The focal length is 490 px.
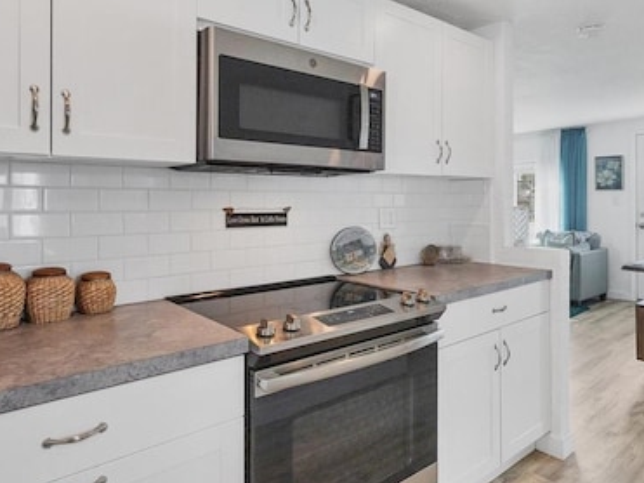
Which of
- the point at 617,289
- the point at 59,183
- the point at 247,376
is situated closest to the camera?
the point at 247,376

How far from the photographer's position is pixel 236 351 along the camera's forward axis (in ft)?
4.57

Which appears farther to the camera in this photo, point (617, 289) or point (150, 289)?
point (617, 289)

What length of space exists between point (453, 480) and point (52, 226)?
182 cm

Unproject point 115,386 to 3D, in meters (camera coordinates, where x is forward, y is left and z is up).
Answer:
(1.21, 0.47, -0.33)

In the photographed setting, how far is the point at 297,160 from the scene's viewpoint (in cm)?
182

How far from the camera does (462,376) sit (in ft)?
6.82

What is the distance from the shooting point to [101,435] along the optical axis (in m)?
1.20

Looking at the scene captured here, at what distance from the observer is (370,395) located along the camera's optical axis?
67.2 inches

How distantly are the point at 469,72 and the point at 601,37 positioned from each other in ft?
3.86

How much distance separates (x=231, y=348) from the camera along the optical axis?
138cm

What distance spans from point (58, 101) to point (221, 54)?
1.68 feet

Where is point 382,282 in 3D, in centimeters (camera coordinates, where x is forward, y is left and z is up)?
(228, -29, -18)

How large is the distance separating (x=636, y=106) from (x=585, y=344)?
9.61 feet

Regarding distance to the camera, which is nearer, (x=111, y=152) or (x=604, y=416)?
(x=111, y=152)

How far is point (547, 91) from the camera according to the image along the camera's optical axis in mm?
4575

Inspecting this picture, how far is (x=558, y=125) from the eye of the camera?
6757mm

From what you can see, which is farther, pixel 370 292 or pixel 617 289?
pixel 617 289

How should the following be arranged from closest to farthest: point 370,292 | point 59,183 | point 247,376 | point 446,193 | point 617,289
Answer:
point 247,376 → point 59,183 → point 370,292 → point 446,193 → point 617,289

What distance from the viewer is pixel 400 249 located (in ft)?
8.91

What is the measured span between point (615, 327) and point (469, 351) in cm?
384

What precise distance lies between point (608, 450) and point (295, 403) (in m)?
2.08

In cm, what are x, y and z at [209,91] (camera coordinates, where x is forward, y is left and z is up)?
(162, 37, 50)
